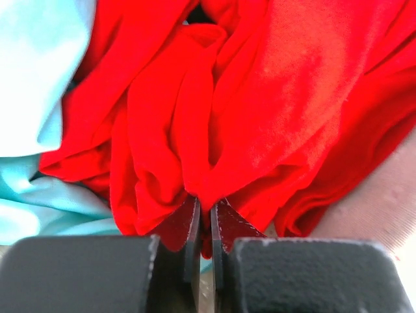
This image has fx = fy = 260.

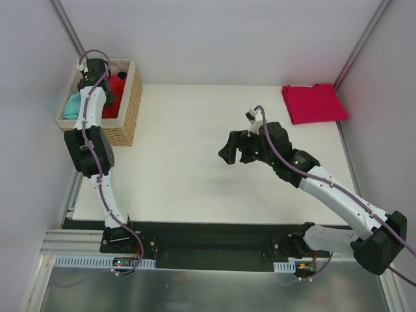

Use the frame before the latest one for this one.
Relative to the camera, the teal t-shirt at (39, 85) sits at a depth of 125 mm.
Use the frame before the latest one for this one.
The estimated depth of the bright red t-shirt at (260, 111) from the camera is 117 mm.
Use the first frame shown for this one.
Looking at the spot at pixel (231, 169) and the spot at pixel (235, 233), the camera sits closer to the spot at pixel (235, 233).
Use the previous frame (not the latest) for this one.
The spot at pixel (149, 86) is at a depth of 141 mm.
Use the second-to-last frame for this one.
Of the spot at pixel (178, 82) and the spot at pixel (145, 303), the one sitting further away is the spot at pixel (178, 82).
